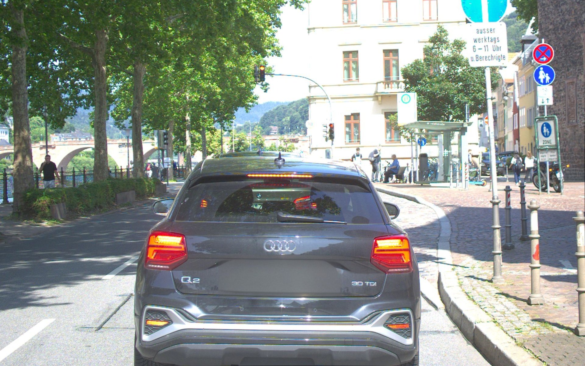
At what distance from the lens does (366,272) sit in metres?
6.00

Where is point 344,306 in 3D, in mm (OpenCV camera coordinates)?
(314, 735, 6061)

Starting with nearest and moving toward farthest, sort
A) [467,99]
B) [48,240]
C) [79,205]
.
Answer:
[48,240], [79,205], [467,99]

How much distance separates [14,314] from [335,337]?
209 inches

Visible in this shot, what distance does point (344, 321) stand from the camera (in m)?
5.99

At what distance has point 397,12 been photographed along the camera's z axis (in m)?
69.8

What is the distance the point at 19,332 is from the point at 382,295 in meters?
4.24

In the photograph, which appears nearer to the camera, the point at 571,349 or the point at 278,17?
the point at 571,349

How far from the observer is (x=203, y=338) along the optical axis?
590 cm

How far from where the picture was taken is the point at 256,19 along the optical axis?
43693 mm

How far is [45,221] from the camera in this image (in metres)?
26.7

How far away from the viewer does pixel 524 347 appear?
24.8 ft

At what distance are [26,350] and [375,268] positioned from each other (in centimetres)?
349

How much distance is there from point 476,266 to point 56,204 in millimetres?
16917

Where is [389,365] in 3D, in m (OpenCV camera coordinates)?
(0.57, 1.06, 6.01)

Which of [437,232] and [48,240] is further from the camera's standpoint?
[48,240]

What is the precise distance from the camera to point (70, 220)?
89.5ft

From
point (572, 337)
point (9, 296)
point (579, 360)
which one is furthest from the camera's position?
point (9, 296)

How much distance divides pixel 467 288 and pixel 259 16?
1151 inches

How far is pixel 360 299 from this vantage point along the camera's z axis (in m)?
6.00

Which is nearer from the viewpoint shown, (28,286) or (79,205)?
(28,286)

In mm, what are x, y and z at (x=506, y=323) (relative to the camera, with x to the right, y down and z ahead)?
(1773, 1172, 8550)

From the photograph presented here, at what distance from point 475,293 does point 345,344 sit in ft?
15.2
